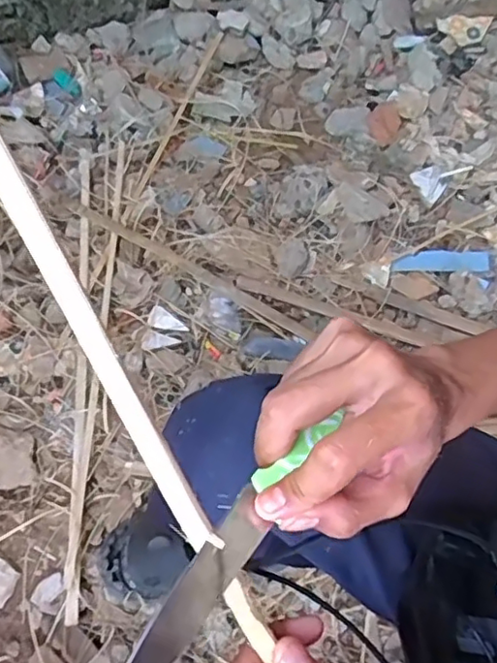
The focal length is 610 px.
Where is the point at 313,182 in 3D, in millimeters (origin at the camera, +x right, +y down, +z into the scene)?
(133, -303, 1259)

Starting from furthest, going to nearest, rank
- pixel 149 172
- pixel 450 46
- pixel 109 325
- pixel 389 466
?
pixel 450 46 → pixel 149 172 → pixel 109 325 → pixel 389 466

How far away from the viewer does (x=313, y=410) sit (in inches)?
11.04

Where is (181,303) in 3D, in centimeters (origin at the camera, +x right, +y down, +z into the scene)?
(-12.3, -5.1, 114.2)

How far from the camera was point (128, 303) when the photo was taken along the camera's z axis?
1.13 m

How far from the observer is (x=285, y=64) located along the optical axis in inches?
57.44

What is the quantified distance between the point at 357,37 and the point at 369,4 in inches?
3.78

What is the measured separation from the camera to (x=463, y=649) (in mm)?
408

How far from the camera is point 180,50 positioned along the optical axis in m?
1.45

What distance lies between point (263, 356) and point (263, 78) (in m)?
0.73

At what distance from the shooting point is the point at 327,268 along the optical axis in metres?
1.19

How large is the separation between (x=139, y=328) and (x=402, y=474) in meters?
0.87

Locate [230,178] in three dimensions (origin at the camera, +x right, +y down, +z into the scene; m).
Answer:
(-0.038, -0.317, 1.288)

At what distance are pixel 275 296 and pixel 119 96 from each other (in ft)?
1.89

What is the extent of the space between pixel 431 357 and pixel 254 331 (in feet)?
2.51

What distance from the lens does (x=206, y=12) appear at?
1.46 metres

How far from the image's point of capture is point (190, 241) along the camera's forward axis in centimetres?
120.3

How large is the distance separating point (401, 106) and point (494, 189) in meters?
0.29

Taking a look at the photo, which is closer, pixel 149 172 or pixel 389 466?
pixel 389 466

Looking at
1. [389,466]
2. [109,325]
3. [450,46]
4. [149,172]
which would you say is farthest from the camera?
[450,46]

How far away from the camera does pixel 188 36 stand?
57.18 inches

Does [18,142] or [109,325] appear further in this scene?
[18,142]

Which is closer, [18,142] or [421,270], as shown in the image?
[421,270]
